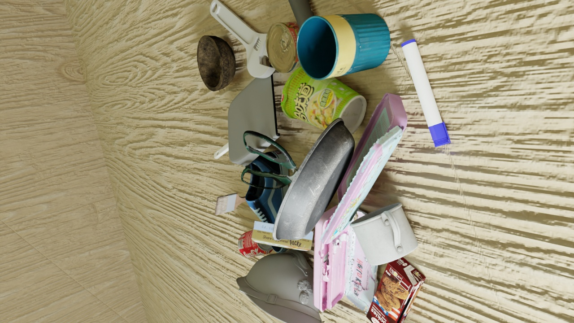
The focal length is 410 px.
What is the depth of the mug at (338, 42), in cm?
58.3
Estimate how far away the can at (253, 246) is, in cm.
99.9
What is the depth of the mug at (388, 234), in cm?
60.5
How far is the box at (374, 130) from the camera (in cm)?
59.9
